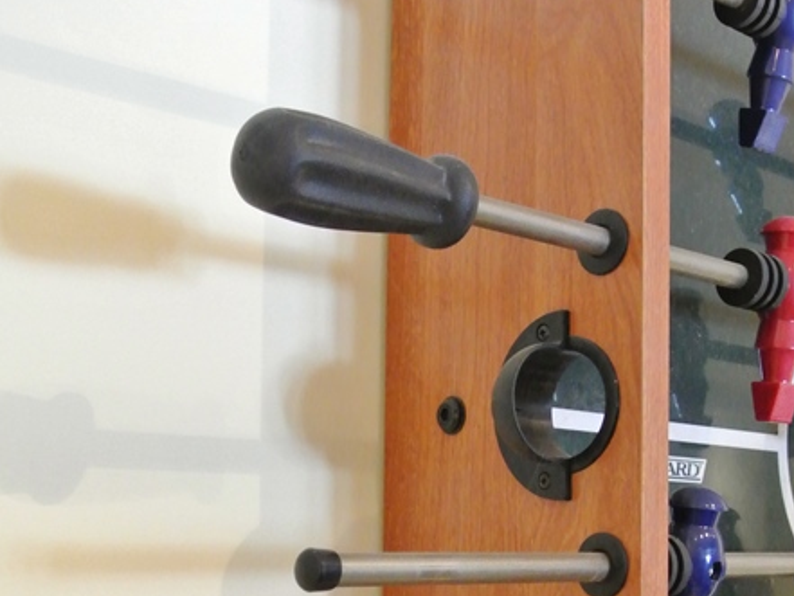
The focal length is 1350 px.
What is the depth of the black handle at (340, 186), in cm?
52.1
